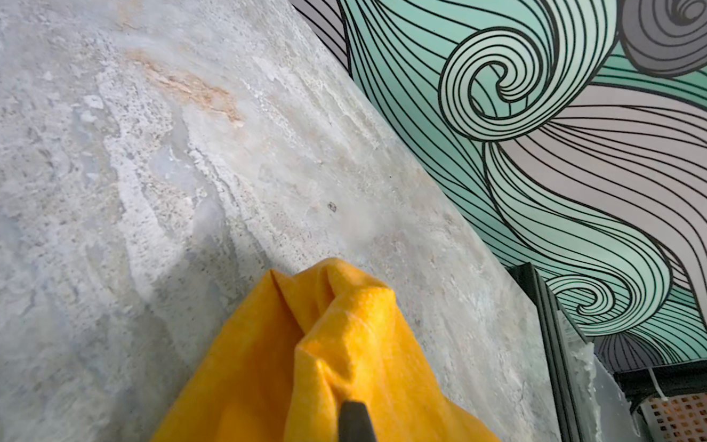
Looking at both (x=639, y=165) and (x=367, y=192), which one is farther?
(x=639, y=165)

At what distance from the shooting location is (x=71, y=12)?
138 millimetres

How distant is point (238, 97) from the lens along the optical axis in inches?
7.53

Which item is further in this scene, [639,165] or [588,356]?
[588,356]

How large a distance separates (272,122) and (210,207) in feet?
0.240

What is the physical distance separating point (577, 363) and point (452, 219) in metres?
0.253

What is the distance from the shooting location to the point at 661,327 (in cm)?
52.5

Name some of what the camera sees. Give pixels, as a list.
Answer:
- pillowcase (328, 335)

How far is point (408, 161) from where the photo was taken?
32.8cm

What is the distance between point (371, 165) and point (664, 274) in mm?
437

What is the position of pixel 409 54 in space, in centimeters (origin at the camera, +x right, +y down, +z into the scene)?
(5.4, -15.6, 35.6)

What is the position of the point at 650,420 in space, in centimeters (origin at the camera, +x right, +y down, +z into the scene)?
(46.0, 29.0, 58.3)

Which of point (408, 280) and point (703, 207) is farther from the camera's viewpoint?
point (703, 207)

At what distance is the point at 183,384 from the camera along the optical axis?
0.118 meters

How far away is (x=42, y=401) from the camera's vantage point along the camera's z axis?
0.300 feet

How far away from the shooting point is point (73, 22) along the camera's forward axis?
137mm

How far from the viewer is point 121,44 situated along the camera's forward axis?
0.492 feet
